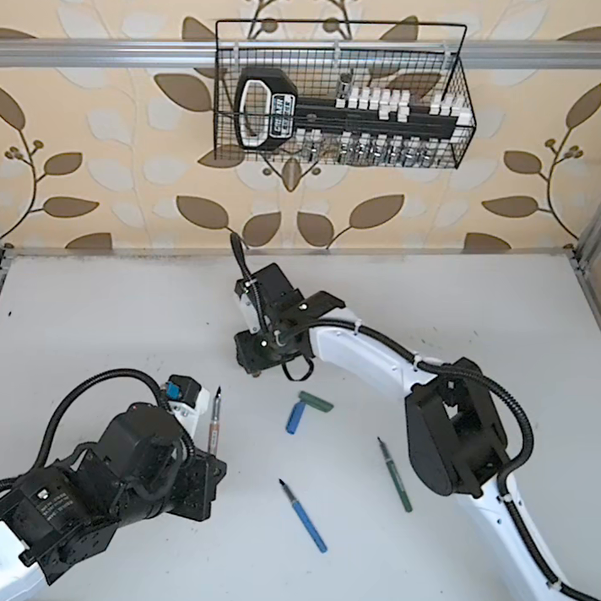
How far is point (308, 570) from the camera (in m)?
0.847
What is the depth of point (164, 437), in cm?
55.6
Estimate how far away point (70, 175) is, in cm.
112.8
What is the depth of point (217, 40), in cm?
90.1
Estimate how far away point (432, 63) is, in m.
0.925
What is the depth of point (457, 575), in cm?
83.8
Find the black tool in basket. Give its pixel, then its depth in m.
(270, 110), 0.846 m
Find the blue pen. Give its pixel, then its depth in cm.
(305, 517), 88.5 cm
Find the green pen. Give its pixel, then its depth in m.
(408, 507), 0.899 m
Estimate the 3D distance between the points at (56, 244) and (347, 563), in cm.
82.2
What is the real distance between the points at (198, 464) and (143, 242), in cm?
69.9
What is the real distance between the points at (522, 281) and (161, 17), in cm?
78.9
